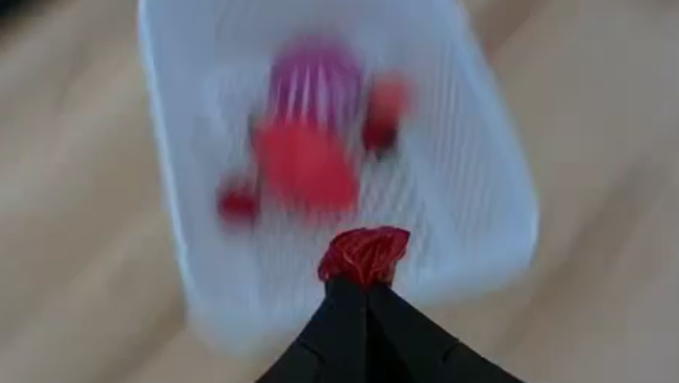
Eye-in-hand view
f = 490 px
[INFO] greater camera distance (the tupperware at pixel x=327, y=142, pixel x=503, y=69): Pixel x=503, y=69.
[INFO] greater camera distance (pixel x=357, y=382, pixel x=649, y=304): Pixel x=649, y=304.
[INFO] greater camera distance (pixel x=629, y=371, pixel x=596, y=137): Pixel x=596, y=137.
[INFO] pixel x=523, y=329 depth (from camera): 0.27 meters.
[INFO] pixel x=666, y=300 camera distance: 0.28 meters.
